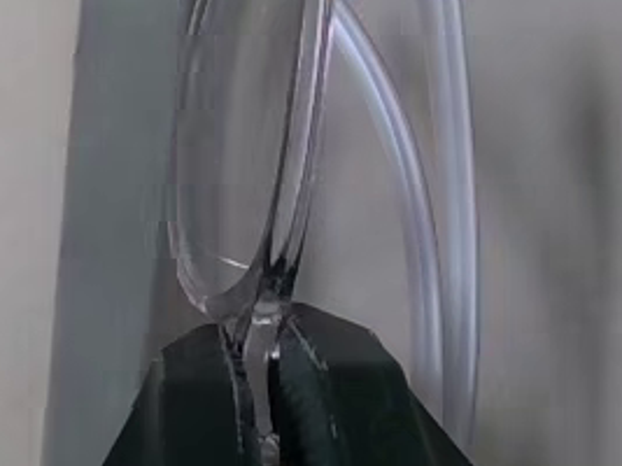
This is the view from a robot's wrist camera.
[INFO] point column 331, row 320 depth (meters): 0.091
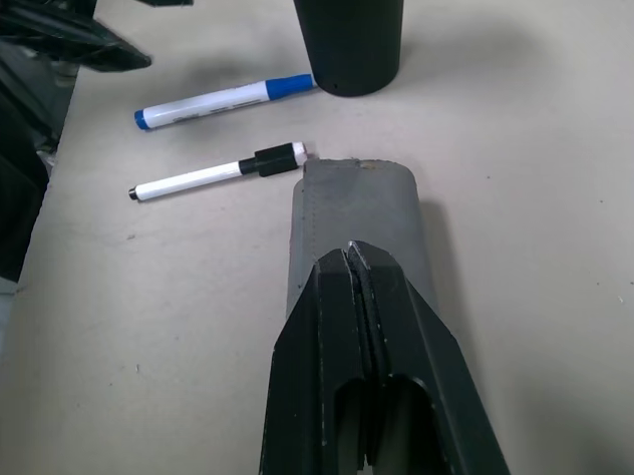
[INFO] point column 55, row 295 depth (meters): 0.209
